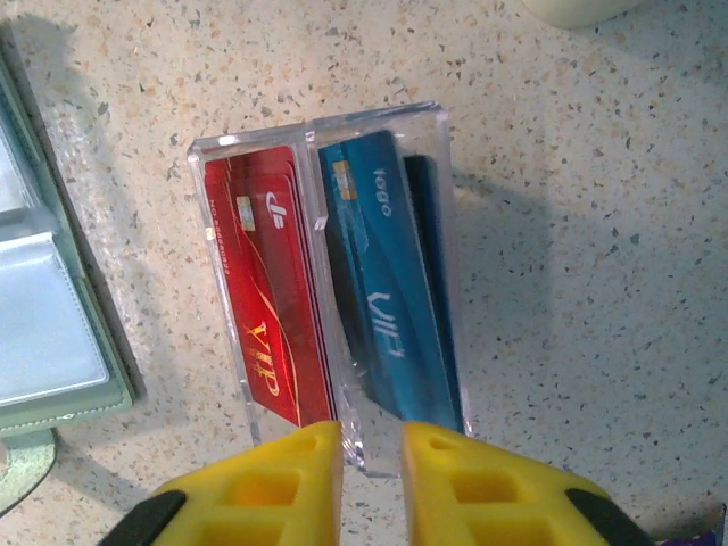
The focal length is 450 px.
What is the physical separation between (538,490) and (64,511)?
22.7 centimetres

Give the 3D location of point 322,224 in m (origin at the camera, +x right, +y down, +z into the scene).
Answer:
(-0.011, -0.014, 0.118)

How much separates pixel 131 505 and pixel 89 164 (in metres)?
0.151

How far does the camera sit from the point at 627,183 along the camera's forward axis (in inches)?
6.69

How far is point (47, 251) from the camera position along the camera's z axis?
0.532 ft

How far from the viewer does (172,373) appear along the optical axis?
18.5 cm

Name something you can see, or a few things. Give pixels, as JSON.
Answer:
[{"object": "clear stand", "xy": [341, 120]}, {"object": "blue card", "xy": [387, 284]}]

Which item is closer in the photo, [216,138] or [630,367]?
[216,138]

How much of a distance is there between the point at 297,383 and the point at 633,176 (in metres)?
0.147

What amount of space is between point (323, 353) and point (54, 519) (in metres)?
0.174

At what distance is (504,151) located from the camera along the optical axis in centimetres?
16.5

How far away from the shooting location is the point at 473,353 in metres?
0.186

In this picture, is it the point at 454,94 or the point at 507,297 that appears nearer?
the point at 454,94

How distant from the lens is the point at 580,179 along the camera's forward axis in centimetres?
16.9

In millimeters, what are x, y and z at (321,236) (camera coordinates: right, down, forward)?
(-12, -11, 119)

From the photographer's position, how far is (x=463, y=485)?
7.1 centimetres

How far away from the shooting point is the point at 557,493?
2.42 inches

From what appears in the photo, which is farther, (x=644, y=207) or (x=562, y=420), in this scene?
(x=562, y=420)
